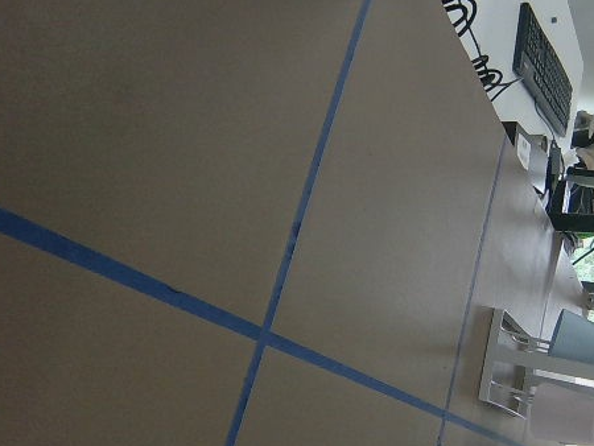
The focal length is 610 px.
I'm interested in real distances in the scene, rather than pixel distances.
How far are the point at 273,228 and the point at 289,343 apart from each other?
0.301 feet

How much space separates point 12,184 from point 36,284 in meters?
0.048

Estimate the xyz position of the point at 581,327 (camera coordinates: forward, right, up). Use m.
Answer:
(0.815, 0.388, -0.144)

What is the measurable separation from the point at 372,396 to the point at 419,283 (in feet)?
0.439

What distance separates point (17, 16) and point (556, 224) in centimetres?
122.2

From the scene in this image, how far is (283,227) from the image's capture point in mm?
451

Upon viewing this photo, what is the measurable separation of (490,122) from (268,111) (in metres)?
0.465

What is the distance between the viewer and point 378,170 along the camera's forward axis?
559 millimetres

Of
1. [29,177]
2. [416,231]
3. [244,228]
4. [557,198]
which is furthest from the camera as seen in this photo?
[557,198]

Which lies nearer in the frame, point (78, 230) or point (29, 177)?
point (29, 177)

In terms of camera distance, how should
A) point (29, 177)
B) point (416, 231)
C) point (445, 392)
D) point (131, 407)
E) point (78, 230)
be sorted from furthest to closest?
point (445, 392)
point (416, 231)
point (131, 407)
point (78, 230)
point (29, 177)

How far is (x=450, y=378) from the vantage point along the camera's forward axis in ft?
2.441

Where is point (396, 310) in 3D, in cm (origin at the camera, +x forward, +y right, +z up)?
(61.3, 10.0, -8.8)

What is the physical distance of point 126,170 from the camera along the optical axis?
1.102 ft

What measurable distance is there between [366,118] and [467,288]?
0.338m

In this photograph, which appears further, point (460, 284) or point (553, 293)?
point (553, 293)

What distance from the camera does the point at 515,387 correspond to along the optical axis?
97.7cm

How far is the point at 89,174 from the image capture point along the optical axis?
0.318 metres

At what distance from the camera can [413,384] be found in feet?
2.158

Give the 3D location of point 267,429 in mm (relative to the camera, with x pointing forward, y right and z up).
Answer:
(452, -21, -150)

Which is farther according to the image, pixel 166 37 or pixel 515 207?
pixel 515 207

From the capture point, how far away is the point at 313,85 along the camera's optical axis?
46.8 cm

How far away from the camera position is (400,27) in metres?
0.574
